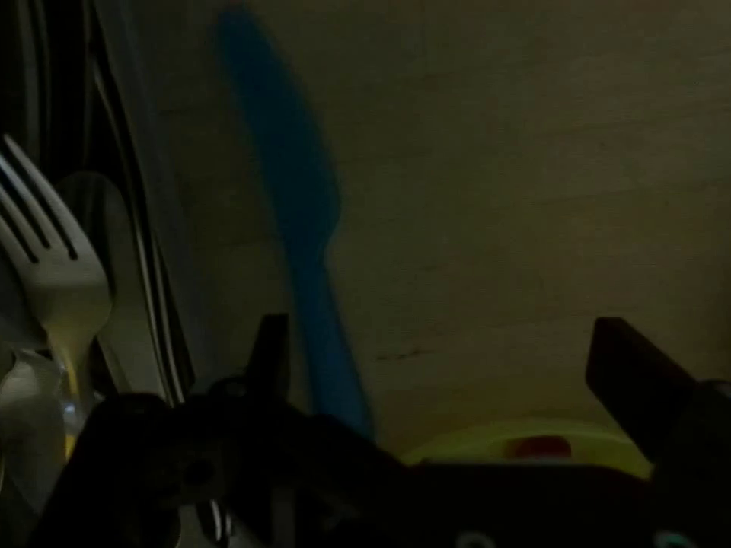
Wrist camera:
| the blue plastic knife near (297,205) camera distance | 19.1 cm. |
| the spot at pixel (496,107) camera range | 18.4 cm. |
| range to the fork near (61,281) | 16.1 cm. |
| the spot at pixel (491,216) camera range | 19.9 cm. |
| depth of the spot at pixel (18,320) | 16.2 cm. |
| camera depth of the spot at pixel (357,124) | 18.2 cm. |
| the spot at pixel (114,67)-the spot at pixel (511,179) closer to camera | The spot at pixel (114,67). |
| depth reading for the spot at pixel (236,339) | 20.9 cm. |
